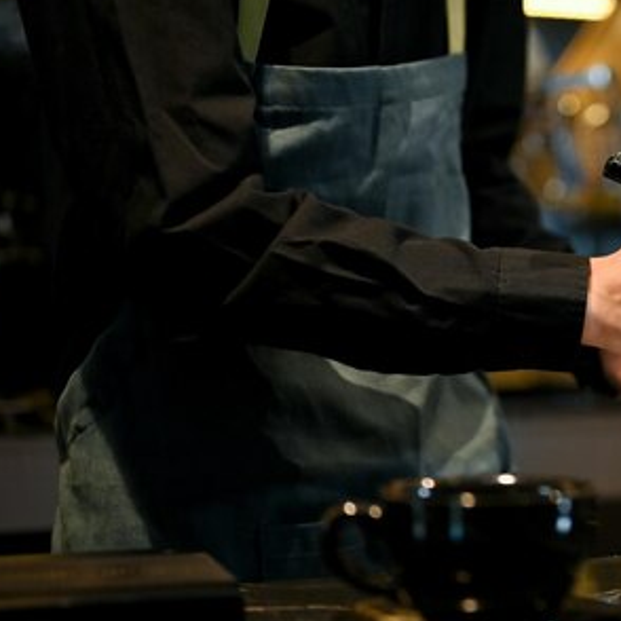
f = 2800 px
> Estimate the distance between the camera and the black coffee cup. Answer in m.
1.29 meters.
